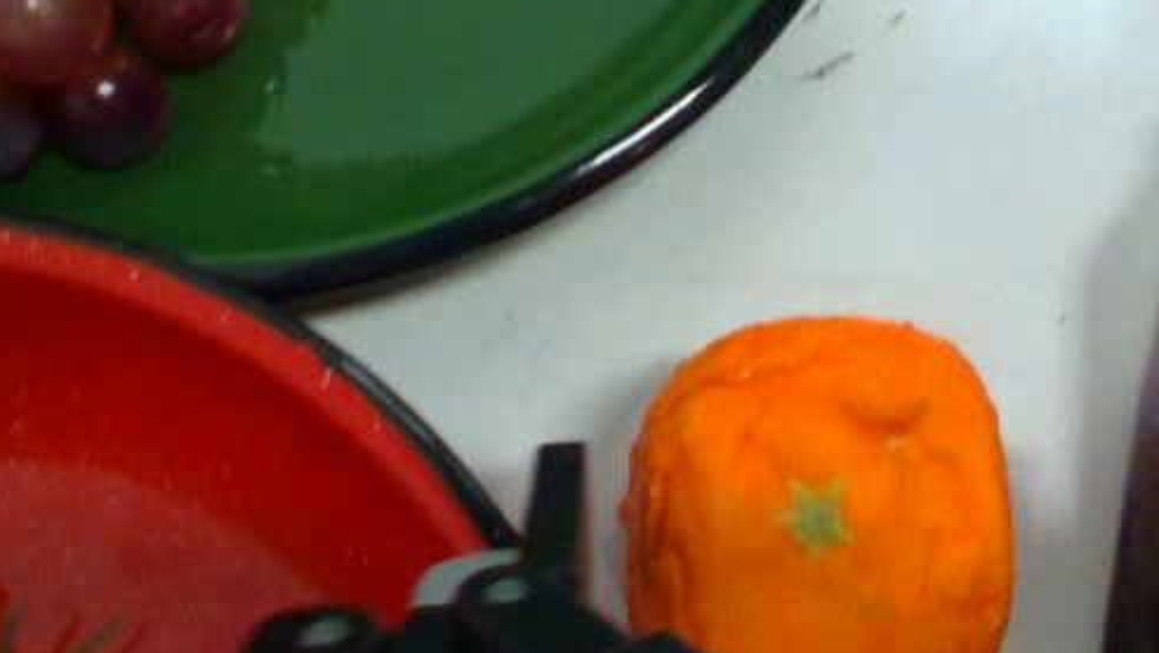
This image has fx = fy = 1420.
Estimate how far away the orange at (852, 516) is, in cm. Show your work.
Physical size: about 5.8 cm
Opposite edges: (623, 529), (1012, 508)
Apparent size = sqrt((1012 - 623)^2 + (529 - 508)^2) = 390 px
Distance from the camera = focal length * physical size / apparent size = 1420 * 5.8 / 390 = 21.1 cm
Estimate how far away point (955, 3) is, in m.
0.28
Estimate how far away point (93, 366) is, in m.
0.23
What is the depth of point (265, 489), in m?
0.23
